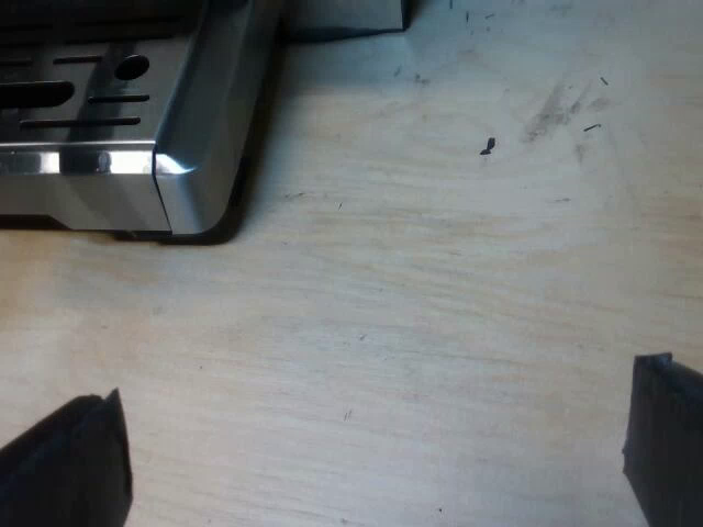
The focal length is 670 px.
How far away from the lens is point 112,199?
1.089 feet

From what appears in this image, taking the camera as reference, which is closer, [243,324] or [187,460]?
[187,460]

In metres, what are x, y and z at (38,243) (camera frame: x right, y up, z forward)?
(-0.179, 0.018, 0.376)

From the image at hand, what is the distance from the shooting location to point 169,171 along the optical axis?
0.315m

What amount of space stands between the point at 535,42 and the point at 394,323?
0.206 metres

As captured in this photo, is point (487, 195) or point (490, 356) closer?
point (490, 356)

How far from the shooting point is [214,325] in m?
0.330

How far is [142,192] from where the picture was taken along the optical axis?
0.324 metres

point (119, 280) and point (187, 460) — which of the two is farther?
point (119, 280)

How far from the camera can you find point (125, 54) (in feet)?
1.175

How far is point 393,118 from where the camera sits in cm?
38.9

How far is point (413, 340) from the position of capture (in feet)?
1.018

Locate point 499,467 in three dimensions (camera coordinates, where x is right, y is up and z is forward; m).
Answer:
(0.056, -0.078, 0.274)

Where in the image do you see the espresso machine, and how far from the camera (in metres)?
[198, 132], 0.327 metres

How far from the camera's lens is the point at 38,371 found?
0.330 metres

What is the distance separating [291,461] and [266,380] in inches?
1.61

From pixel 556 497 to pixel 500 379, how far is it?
0.053 meters

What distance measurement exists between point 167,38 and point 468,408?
248 mm
